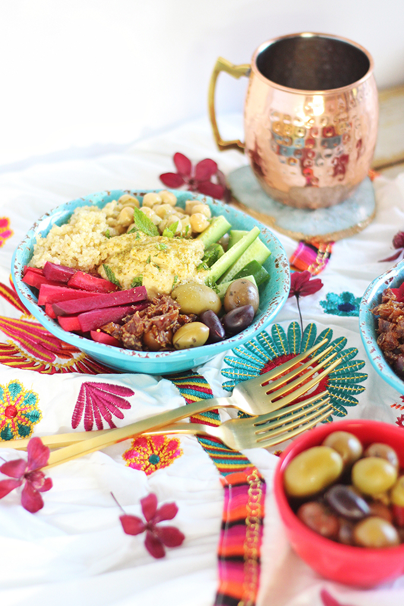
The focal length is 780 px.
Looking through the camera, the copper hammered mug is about 51.2 cm away.
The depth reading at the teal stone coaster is 56.6 cm.
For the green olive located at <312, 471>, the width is 1.9 cm.
